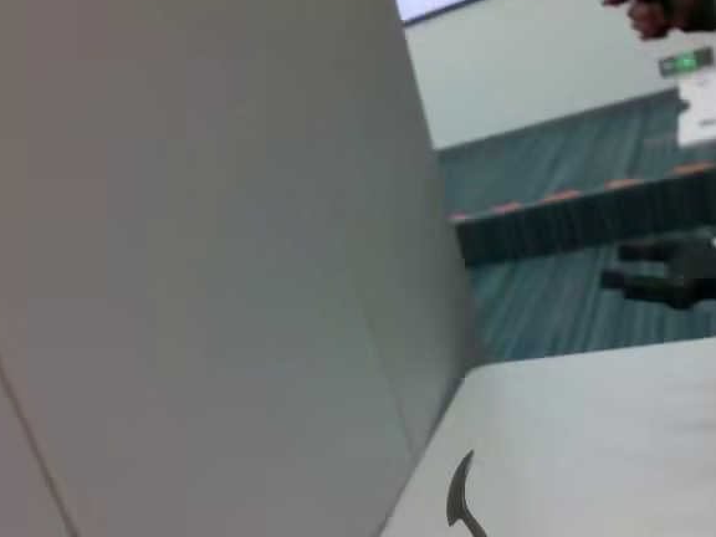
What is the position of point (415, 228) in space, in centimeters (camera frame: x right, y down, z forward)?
(7.2, -5.0, 94.1)

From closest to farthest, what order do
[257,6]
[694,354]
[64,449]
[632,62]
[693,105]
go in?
1. [64,449]
2. [257,6]
3. [694,354]
4. [693,105]
5. [632,62]

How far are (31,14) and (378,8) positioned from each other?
0.56 meters

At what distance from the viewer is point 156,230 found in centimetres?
51.9

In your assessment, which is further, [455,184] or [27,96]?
[455,184]

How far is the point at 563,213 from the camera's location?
6.791 ft

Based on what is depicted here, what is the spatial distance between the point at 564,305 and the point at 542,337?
0.16m

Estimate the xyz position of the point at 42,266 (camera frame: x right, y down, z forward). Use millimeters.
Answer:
(-180, -1, 431)

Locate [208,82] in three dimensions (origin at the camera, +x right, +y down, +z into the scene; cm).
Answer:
(-11.8, -14.7, 59.9)

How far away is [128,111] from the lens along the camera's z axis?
513 mm

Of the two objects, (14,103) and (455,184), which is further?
(455,184)

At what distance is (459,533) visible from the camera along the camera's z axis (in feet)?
2.28

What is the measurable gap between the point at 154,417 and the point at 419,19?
297.2 centimetres

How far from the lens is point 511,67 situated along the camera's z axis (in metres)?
3.17

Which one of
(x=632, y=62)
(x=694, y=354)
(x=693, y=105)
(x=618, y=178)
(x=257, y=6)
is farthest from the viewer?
(x=632, y=62)

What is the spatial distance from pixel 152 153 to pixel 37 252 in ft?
0.42

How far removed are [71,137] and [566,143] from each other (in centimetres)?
243.1

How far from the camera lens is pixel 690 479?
66.9 centimetres

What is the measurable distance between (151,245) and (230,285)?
0.291 feet

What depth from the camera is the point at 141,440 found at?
0.48 m

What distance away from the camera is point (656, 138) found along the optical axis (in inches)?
91.09

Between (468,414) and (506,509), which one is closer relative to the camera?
(506,509)

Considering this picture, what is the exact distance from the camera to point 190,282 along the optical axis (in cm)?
54.4
